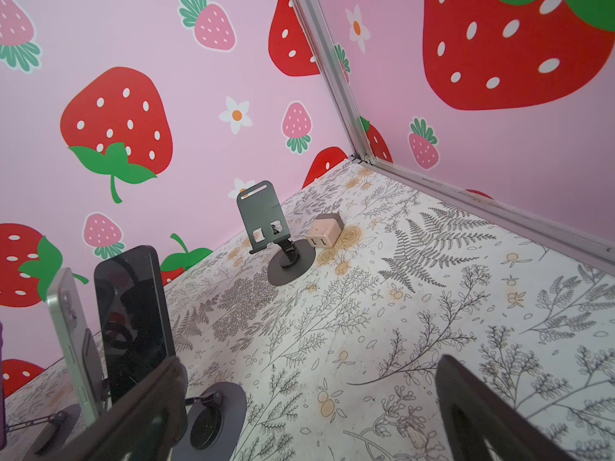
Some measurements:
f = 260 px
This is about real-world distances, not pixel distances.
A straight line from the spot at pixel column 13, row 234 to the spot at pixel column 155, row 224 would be 232 mm long.
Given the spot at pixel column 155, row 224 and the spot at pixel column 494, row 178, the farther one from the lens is the spot at pixel column 155, row 224.
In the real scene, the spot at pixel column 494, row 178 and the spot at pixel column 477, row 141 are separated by 50 mm, point to point.
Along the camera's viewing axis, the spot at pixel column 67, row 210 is 490 mm out.
